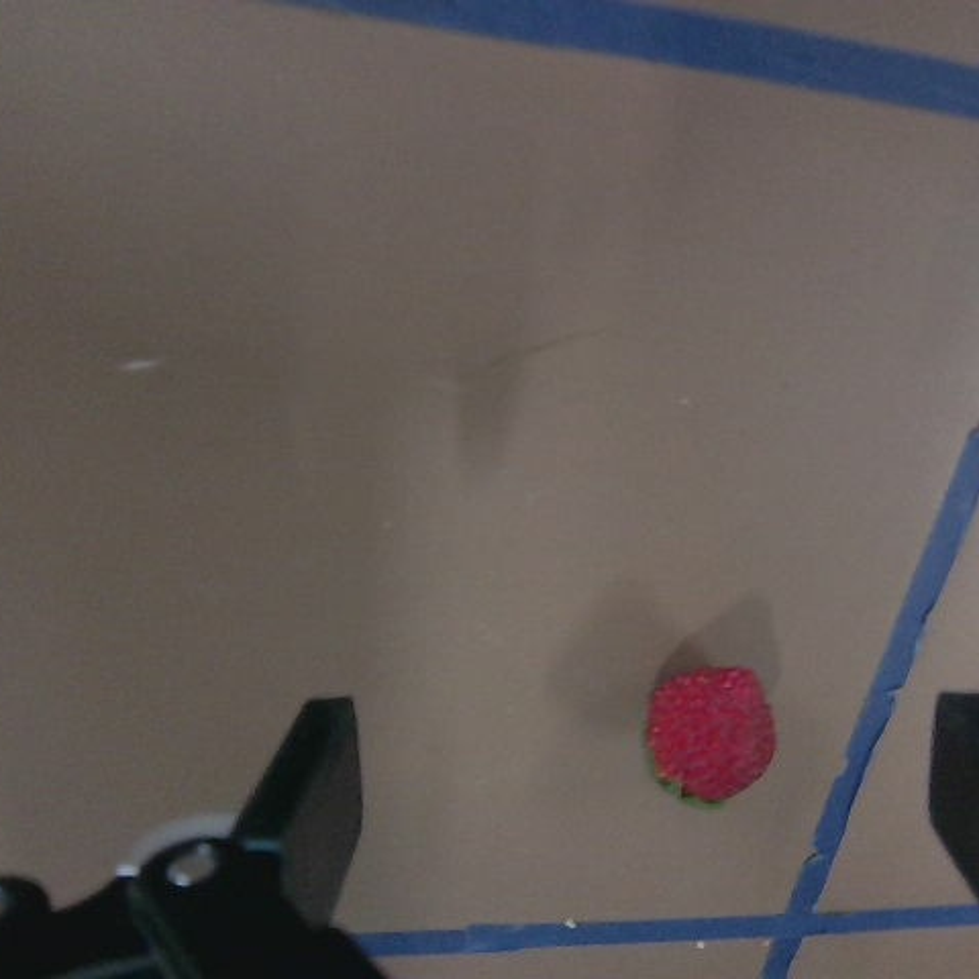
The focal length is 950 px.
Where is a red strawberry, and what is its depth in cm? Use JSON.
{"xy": [708, 718], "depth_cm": 22.5}
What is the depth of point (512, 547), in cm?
22.0
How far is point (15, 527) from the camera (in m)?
0.20
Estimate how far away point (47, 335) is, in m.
0.18
